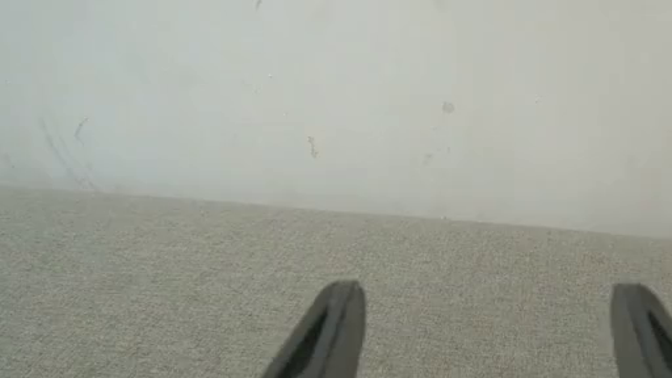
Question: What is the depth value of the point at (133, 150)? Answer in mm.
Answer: Roughly 670 mm.

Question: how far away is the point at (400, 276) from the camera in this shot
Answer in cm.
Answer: Roughly 39.0 cm.

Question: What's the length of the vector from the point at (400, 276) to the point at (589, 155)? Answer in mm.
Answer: Roughly 230 mm.

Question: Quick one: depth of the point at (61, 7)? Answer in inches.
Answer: Roughly 24.3 in.

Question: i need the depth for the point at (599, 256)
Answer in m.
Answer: Roughly 0.401 m.

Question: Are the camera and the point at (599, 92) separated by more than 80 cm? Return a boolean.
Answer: False

